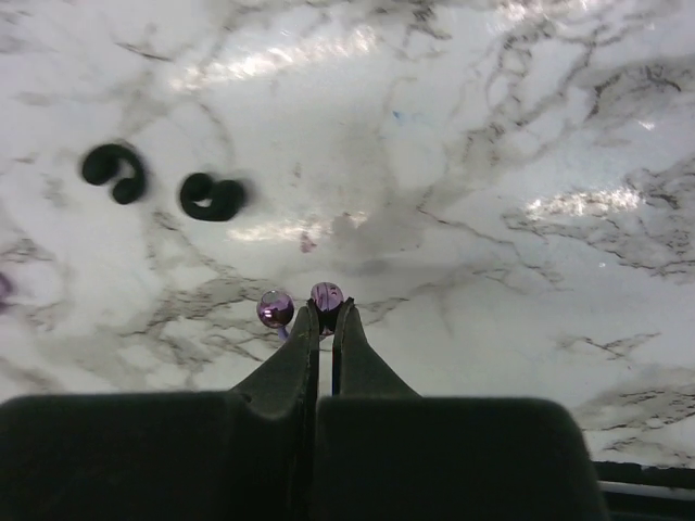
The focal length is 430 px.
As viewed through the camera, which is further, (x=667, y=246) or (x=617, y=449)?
(x=617, y=449)

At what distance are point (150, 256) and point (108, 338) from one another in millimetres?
65

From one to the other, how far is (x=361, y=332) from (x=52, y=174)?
178 mm

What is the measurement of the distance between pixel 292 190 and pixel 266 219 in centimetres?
1.9

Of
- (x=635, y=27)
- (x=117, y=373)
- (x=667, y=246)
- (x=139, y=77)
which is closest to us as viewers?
(x=635, y=27)

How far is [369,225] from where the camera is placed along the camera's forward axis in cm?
17.3

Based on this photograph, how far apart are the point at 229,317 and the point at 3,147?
0.445ft

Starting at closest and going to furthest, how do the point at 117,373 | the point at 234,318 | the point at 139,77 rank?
the point at 139,77 < the point at 234,318 < the point at 117,373

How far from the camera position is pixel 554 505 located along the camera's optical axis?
0.029 metres

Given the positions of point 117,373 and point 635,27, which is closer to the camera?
point 635,27

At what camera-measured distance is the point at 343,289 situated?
0.613 ft

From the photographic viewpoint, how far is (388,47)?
14.7 cm

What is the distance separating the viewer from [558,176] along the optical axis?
0.149m

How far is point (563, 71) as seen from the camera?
137 mm

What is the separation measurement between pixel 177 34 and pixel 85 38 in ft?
0.141

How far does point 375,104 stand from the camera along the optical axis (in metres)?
0.155

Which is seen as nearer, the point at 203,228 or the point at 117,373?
the point at 203,228

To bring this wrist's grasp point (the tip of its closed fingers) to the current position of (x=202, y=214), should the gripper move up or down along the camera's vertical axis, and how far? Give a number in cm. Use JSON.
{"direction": "up", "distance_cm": 3.9}

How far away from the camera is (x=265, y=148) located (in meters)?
0.171

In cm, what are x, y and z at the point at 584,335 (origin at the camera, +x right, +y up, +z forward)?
(9.3, -2.9, 16.9)

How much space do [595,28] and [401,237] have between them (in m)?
0.093

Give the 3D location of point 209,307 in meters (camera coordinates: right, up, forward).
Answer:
(-0.069, -0.022, 0.209)

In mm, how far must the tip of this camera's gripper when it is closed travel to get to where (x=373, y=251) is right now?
40

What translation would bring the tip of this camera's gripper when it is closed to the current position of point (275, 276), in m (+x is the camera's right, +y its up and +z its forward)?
(-0.028, 0.014, 0.044)

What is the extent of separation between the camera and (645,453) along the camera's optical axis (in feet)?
0.596

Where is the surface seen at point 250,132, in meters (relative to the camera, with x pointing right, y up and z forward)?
(-0.040, 0.052, 0.170)

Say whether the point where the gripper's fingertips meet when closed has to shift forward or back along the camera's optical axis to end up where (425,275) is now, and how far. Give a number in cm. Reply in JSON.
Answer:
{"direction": "forward", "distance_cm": 2.6}
